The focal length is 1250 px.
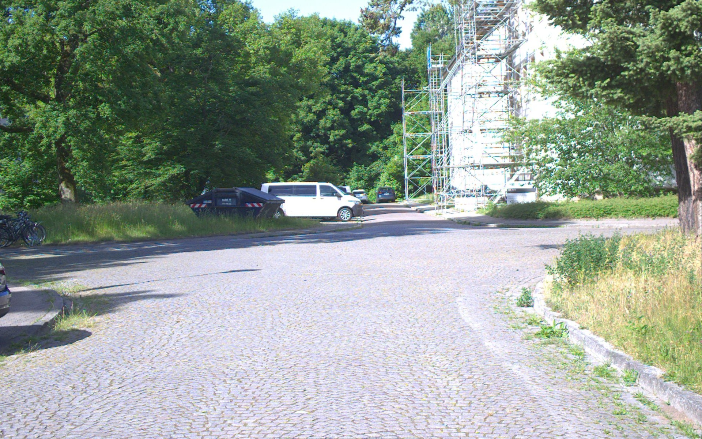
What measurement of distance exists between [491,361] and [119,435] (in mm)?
4161

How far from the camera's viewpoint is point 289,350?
1257cm

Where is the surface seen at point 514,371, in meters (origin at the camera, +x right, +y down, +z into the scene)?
(1.44, 1.34, 10.83)

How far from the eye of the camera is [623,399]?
948cm

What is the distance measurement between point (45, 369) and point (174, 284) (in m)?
9.92

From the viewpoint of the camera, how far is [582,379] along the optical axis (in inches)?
411

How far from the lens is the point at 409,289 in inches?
749

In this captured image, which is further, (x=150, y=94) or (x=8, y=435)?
(x=150, y=94)

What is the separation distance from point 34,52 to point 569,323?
165ft

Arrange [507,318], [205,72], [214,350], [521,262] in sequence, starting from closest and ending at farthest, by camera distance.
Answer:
1. [214,350]
2. [507,318]
3. [521,262]
4. [205,72]

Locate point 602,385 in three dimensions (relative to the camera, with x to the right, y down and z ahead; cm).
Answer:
(205, 136, 1012)

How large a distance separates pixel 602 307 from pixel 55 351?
6182 millimetres

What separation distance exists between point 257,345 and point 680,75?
9.47 meters

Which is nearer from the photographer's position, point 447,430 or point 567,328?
point 447,430

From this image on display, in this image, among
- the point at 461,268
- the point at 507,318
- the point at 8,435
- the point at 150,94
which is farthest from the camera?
the point at 150,94

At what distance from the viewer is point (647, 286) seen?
14254 mm

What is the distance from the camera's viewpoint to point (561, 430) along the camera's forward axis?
26.7ft

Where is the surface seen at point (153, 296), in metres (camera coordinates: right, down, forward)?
(-3.15, 1.30, 20.16)

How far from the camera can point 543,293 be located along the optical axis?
18349 mm

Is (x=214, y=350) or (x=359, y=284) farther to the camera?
(x=359, y=284)

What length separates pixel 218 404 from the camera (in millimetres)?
9248

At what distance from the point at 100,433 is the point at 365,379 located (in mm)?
2622

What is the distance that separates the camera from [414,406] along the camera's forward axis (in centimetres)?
900
